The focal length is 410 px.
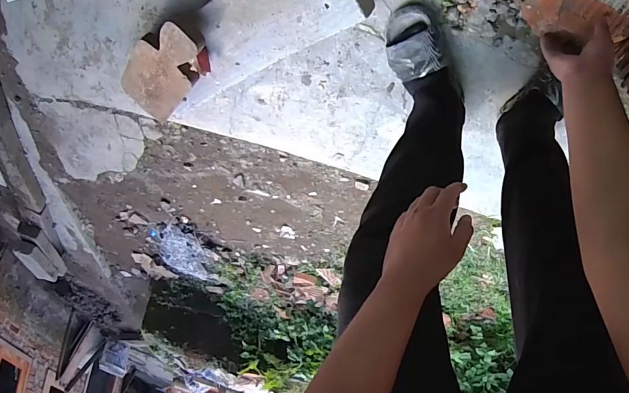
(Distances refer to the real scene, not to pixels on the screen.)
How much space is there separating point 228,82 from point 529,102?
0.659 metres

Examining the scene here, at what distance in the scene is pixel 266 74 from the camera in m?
0.958

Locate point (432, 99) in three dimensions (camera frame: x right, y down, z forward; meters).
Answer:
(0.213, -0.188, 0.731)

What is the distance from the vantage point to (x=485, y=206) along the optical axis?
1082 millimetres

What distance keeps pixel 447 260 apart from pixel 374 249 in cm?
11.3

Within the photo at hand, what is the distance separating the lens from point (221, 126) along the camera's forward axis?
3.761ft

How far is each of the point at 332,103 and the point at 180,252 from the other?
1.191 meters

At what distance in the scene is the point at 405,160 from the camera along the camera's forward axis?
67.0cm

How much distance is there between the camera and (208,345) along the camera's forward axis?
2038mm

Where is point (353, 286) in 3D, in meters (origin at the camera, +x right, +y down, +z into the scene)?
(0.050, 0.119, 0.527)

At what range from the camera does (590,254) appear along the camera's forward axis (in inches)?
12.30

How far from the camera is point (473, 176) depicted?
1029 millimetres

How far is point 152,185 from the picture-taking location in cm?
150.5

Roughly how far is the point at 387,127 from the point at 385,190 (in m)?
0.368

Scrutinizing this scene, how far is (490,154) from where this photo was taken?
944mm

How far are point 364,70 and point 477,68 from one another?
249mm

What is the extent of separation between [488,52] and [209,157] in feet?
2.945

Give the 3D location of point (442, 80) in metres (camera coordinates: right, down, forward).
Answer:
(0.236, -0.233, 0.744)
